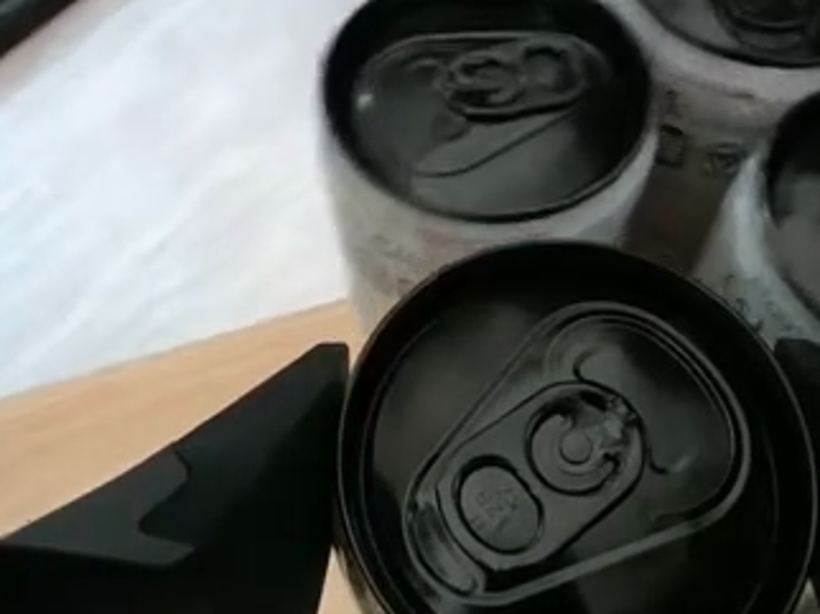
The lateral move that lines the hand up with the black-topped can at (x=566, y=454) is 0.001 m right.
